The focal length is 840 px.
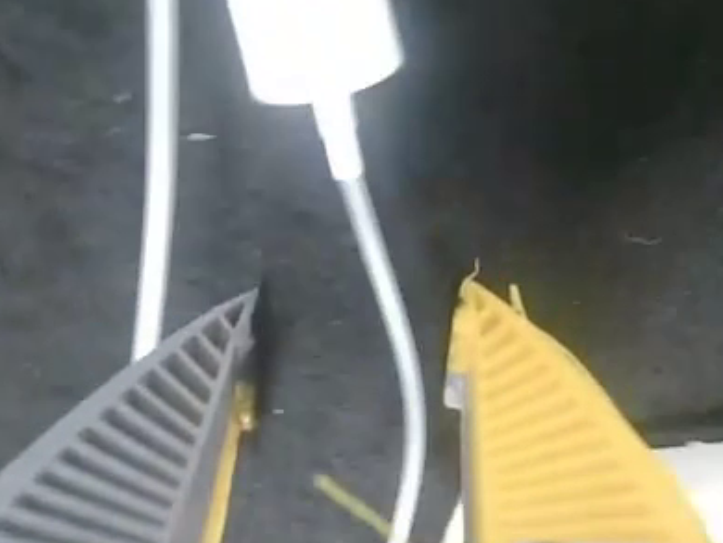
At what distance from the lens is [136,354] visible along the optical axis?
0.179 metres

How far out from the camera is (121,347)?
178 mm

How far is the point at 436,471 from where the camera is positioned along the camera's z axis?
202 millimetres

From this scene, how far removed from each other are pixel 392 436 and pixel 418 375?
1.9cm

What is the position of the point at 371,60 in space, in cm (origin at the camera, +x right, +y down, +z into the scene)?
(0.2, -3.4, 13.5)

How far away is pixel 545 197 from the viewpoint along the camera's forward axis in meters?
0.162

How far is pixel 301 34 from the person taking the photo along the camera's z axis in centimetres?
13.0

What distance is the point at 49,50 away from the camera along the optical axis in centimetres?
14.4

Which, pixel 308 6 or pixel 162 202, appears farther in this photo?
pixel 162 202

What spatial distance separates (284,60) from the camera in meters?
0.132

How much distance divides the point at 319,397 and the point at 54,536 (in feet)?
0.338

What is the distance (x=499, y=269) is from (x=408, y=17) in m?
0.055

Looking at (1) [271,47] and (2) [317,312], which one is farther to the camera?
(2) [317,312]

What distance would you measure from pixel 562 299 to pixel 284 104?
7.1 centimetres

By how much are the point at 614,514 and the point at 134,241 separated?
4.18 inches

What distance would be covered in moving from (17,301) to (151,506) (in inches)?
3.67

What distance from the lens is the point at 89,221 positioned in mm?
162

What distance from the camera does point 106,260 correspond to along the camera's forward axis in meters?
0.167

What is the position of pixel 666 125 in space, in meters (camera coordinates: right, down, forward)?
(0.056, -0.027, 0.154)

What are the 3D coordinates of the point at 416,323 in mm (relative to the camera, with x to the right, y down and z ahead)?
(11, 11, 177)

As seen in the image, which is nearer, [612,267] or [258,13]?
[258,13]
